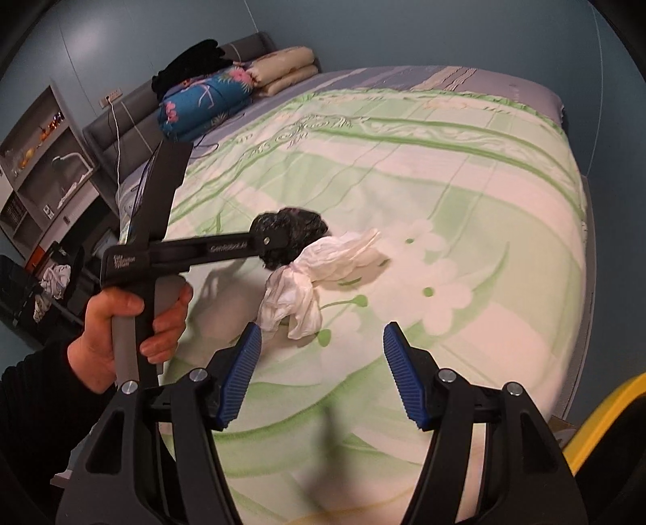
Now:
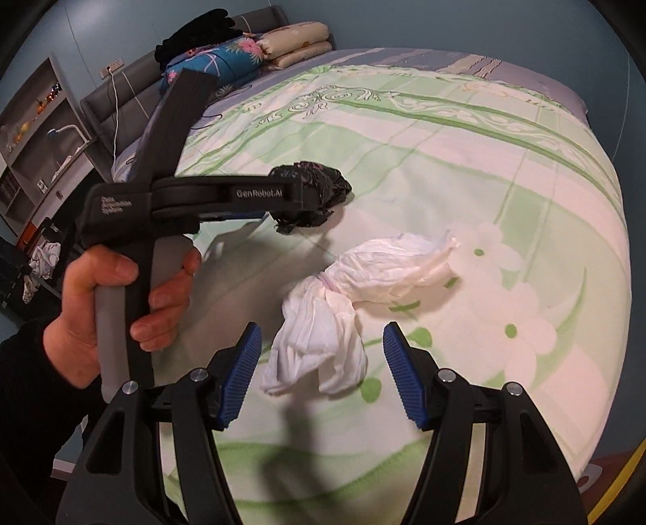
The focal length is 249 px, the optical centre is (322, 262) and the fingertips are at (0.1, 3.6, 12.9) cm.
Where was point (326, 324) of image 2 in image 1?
[291, 289]
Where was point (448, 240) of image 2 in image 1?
[371, 231]
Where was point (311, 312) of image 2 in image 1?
[282, 284]
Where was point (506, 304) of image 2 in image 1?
[427, 274]
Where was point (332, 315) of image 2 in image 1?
[296, 287]
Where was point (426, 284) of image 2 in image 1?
[363, 265]
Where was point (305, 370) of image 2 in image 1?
[277, 320]
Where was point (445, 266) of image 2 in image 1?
[371, 249]
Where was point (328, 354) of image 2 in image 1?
[290, 306]
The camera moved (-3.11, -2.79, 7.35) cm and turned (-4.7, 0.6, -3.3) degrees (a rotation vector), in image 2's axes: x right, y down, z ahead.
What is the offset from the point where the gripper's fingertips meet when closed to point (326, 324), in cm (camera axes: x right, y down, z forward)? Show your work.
In image 1: (291, 289)
Lens distortion: small
With the camera's turn undone = (291, 289) rotated by (4.7, -0.6, 3.3) degrees = (288, 267)
Shift in y = 267 - 324 = -57 px
Pixels from centre = 267 - 262 = 5 px
Depth = (focal length * move down - pixels from centre * move ahead) / shift = (249 * (-2.79) - 5 * 7.35) / (-57) = (-694.71 - 36.75) / (-57) = -731.46 / (-57) = 12.8 cm
Right of the camera = (x - centre x) * depth / focal length = (326 - 322) * 12.8 / 249 = 0.2 cm
Down from the camera = (y - centre y) * depth / focal length = (324 - 262) * 12.8 / 249 = 3.2 cm
Offset = (right, down, depth) - fingertips = (0.2, 3.2, 12.8) - (0.1, 3.6, 12.9) = (0.1, -0.4, -0.1) cm
Between the fingers? yes
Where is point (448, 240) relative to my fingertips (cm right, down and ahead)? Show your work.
In image 1: (371, 231)
Lens distortion: too large to triangulate
Estimated depth ≈ 13.8 cm
Right of the camera ≈ 7.7 cm
Down from the camera ≈ -1.4 cm
Offset = (right, down, depth) - fingertips = (7.7, -1.4, 13.8) - (0.1, 3.6, 12.9) = (7.6, -5.0, 0.9) cm
Between the fingers? no
